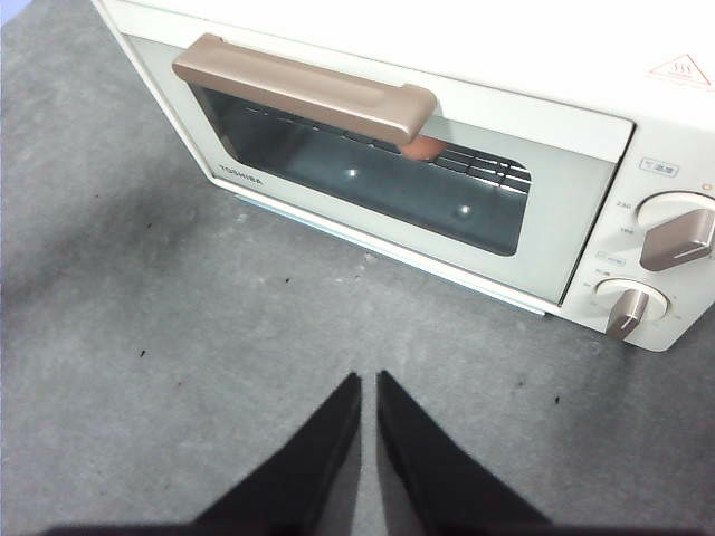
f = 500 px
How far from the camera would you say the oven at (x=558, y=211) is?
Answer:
0.250 m
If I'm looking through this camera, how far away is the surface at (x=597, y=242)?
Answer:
0.250 m
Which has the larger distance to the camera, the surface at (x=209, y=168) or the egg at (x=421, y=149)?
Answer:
the surface at (x=209, y=168)
